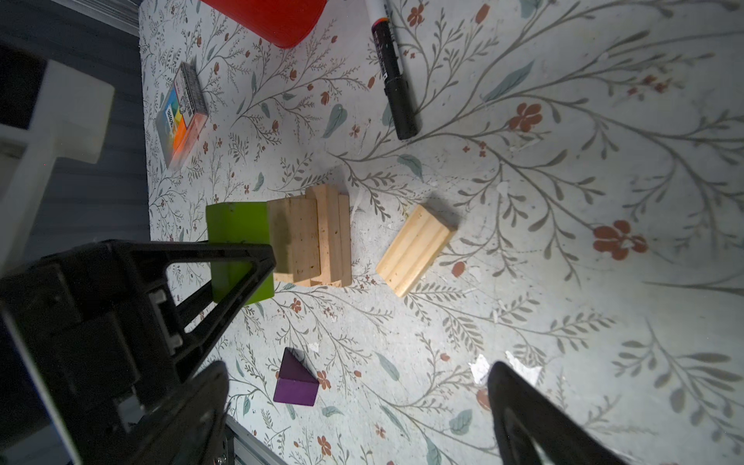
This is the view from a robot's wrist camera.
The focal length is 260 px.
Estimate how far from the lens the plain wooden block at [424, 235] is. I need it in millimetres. Its depth is about 175 mm.
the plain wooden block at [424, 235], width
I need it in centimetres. Around 3.0 cm, I'd say.
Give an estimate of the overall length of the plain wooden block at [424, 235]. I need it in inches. Approximately 2.3 in.
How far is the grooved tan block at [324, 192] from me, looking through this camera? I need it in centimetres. Its depth is about 21.0 cm.
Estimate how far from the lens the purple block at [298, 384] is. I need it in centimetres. Somewhere near 25.9 cm.
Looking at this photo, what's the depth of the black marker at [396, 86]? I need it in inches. About 7.2 in.
